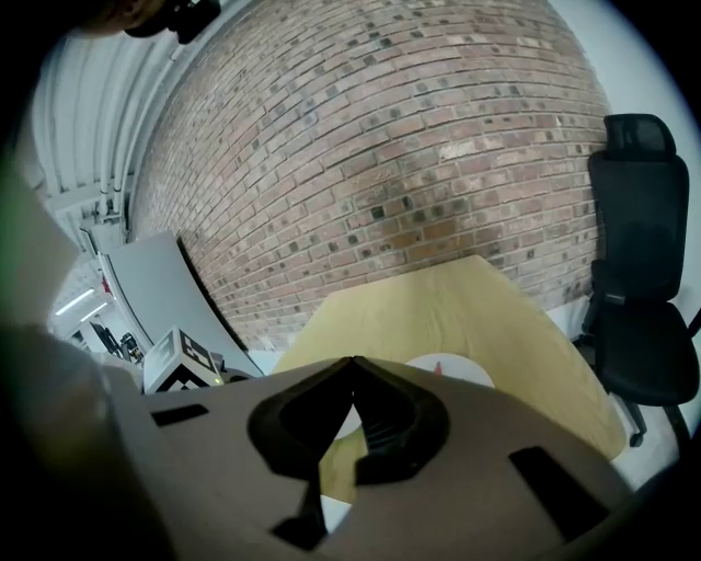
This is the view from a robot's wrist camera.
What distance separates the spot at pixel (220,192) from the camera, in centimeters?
66.2cm, roughly.
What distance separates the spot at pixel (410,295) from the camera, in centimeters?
45.8cm, roughly.
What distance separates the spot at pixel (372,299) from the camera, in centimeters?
52.7cm, roughly.
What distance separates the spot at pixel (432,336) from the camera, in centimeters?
29.0cm, roughly.
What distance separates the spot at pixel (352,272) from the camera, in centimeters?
67.0cm, roughly.
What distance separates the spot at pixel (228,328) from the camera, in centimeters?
119.4cm, roughly.
